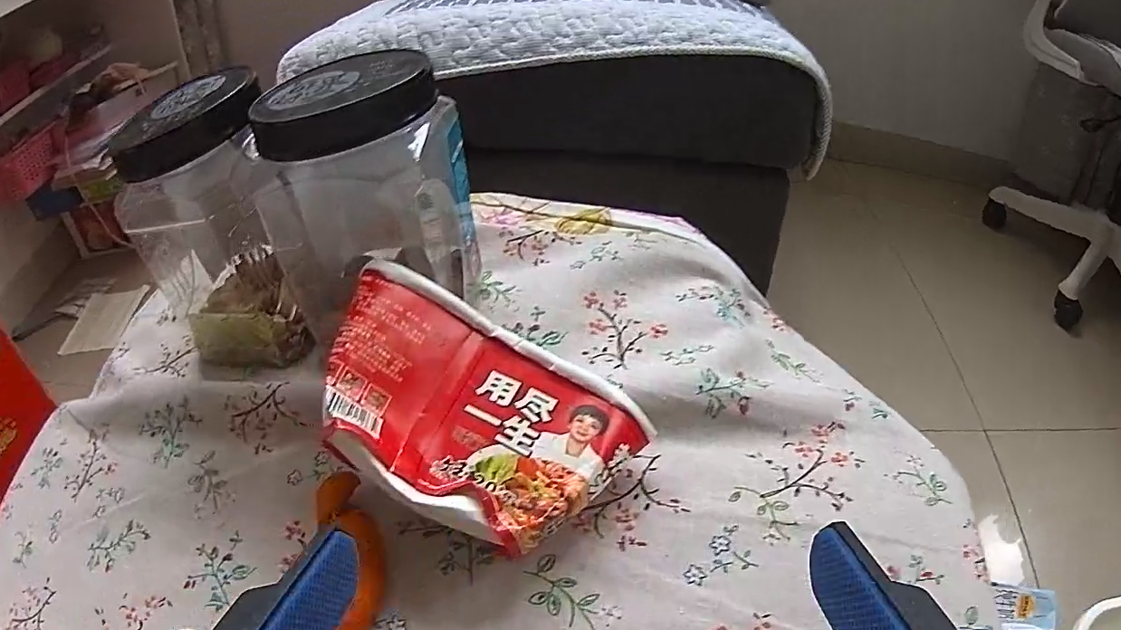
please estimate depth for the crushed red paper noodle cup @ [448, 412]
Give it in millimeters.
Its depth is about 226 mm.
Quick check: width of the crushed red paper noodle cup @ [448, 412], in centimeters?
Close to 12.0 cm.
